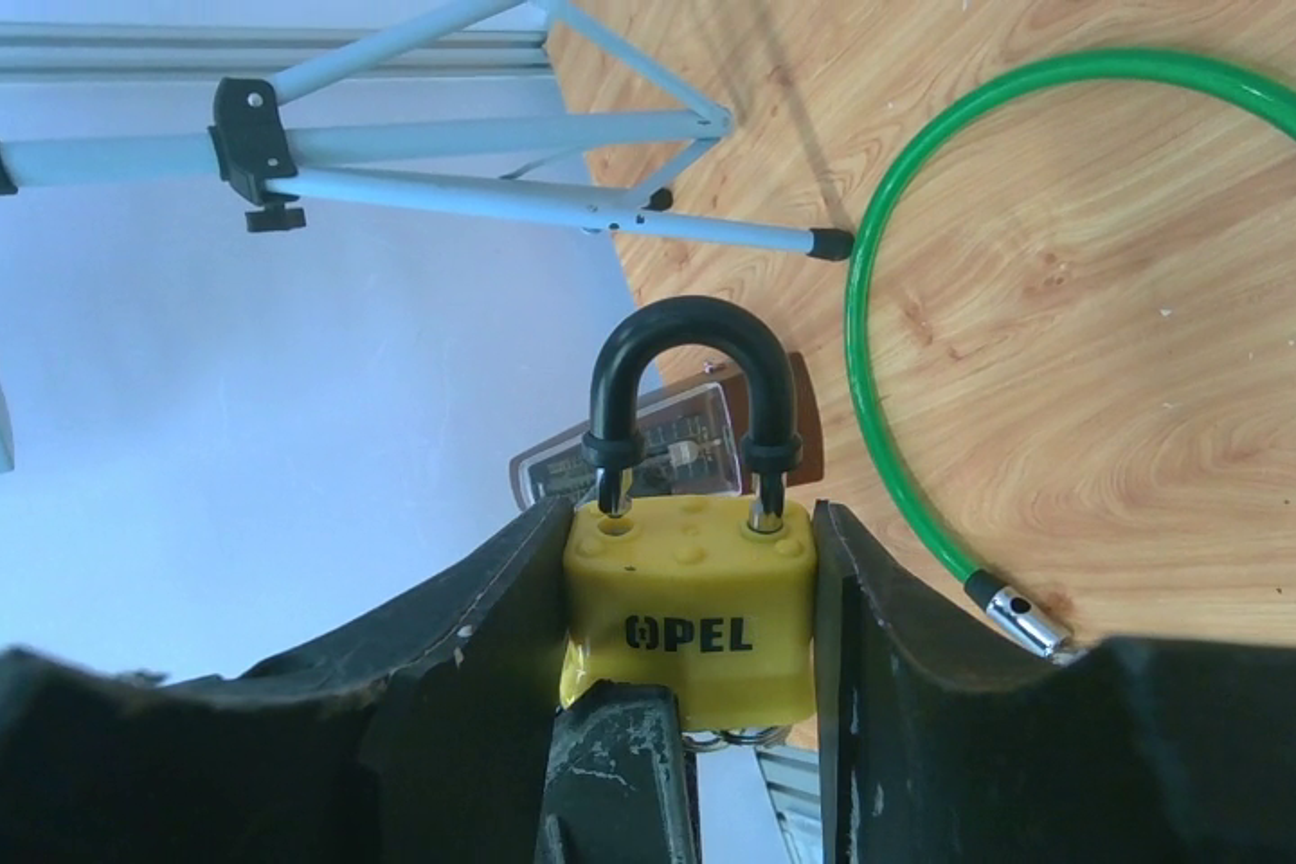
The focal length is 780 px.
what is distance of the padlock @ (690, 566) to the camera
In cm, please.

12.7

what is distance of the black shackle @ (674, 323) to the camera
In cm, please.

11.9

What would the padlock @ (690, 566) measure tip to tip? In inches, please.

2.9

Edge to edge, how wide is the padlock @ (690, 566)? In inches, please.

1.6

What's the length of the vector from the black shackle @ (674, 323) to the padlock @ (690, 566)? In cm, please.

4.0

